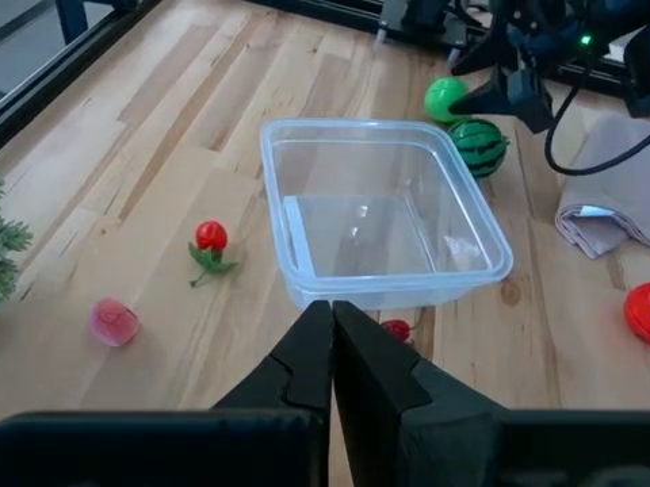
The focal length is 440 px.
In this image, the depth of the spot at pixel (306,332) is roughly 8.5 centimeters.
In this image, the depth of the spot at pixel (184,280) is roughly 33.0 centimeters.
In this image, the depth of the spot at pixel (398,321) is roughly 34.4 centimeters.
